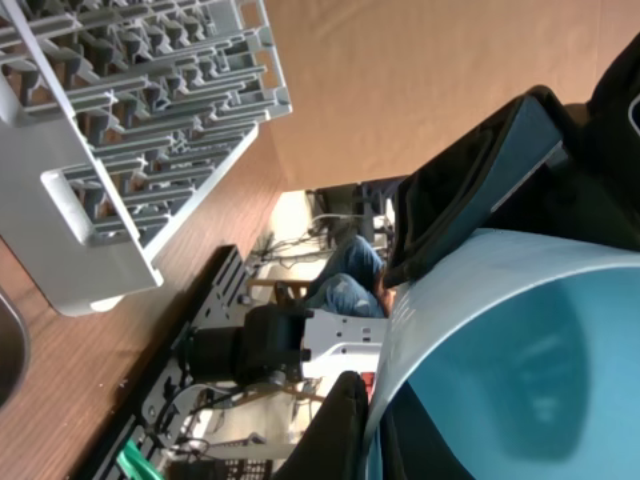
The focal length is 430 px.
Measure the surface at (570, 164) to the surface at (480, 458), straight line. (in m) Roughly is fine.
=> The vector from the surface at (570, 164) to the surface at (480, 458) has a length of 0.10 m.
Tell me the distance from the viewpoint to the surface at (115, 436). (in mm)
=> In this image, the depth of the surface at (115, 436) is roughly 412 mm.
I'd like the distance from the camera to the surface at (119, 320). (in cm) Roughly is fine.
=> Seen from the camera, the surface at (119, 320) lies at a depth of 46 cm.
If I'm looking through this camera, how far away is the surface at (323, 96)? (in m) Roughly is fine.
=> In camera coordinates, the surface at (323, 96) has a depth of 0.89 m.
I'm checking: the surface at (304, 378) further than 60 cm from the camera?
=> Nope
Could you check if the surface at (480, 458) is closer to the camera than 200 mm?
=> Yep
